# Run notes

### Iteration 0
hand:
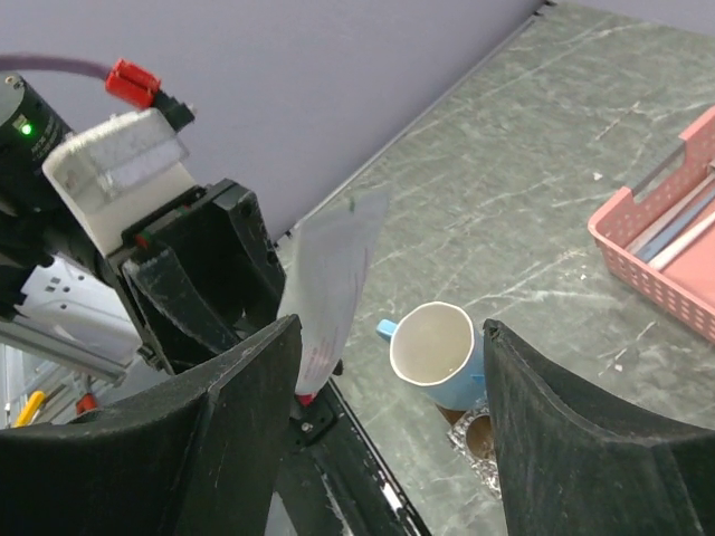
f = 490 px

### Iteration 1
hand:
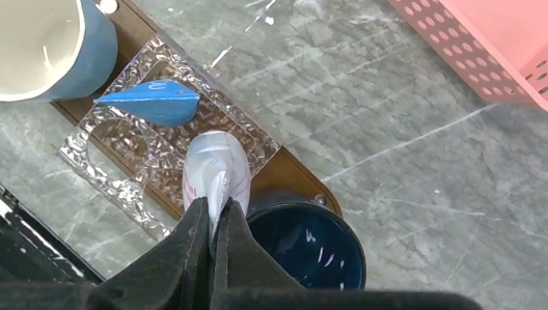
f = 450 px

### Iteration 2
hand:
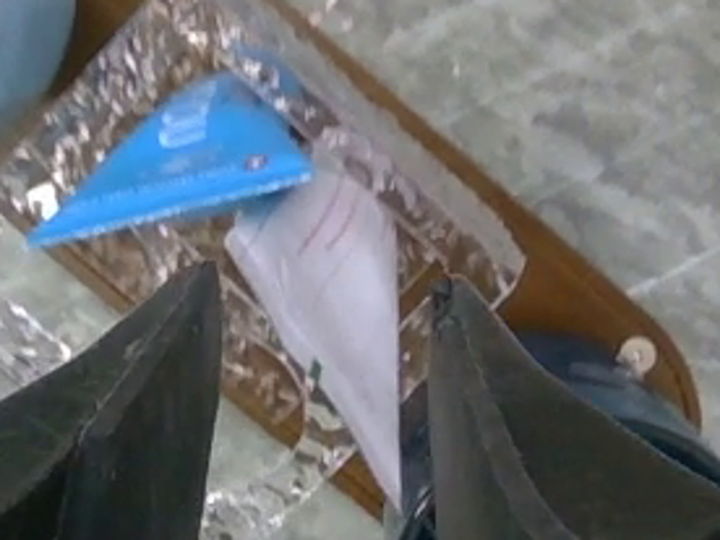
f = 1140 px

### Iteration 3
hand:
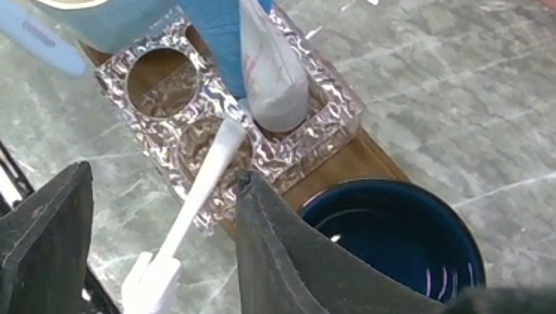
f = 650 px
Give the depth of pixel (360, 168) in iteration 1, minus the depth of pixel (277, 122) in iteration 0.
-15.4 in.

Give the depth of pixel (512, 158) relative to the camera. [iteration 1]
15.8 in.

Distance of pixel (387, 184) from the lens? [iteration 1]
15.5 in.

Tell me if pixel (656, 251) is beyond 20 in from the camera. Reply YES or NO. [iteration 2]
NO.

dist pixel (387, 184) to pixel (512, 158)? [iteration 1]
4.3 in.

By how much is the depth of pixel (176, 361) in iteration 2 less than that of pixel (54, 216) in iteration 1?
10.0 in.

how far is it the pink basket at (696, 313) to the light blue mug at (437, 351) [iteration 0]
9.6 in.

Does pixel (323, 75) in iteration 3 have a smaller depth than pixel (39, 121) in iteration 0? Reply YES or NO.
NO.

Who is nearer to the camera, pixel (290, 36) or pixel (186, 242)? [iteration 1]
Pixel (186, 242).

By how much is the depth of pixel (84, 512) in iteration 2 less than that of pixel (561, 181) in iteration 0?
21.4 in.

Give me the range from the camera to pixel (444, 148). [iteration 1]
15.6 in.

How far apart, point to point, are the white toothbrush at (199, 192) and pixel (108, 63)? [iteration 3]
3.4 in.

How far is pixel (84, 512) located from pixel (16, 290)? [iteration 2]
11.7 in.

